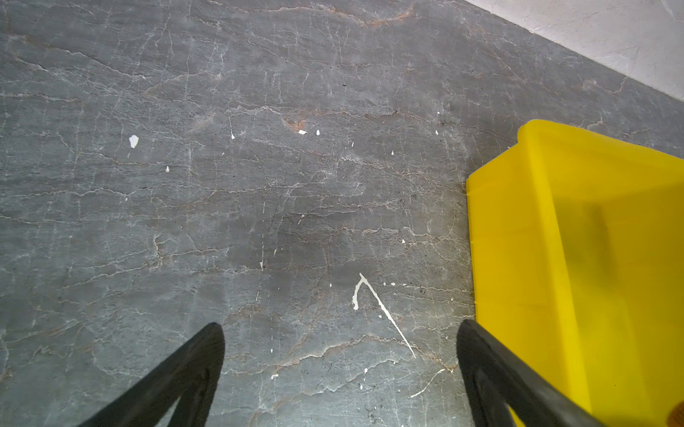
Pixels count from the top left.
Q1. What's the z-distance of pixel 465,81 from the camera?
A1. Looks like 279 mm.

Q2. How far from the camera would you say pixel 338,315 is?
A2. Approximately 177 mm.

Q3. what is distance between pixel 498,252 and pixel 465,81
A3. Straight line: 197 mm.

